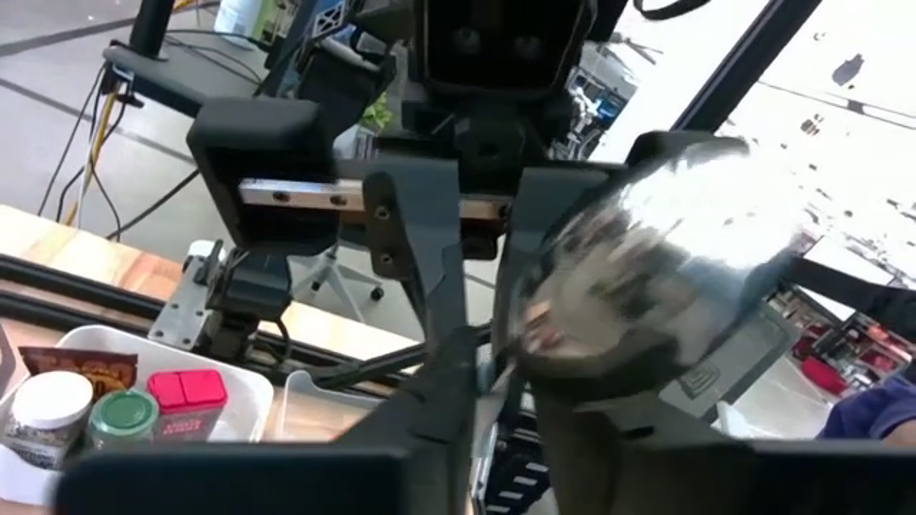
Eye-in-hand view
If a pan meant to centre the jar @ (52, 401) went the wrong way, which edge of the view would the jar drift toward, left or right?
left
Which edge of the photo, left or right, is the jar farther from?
right
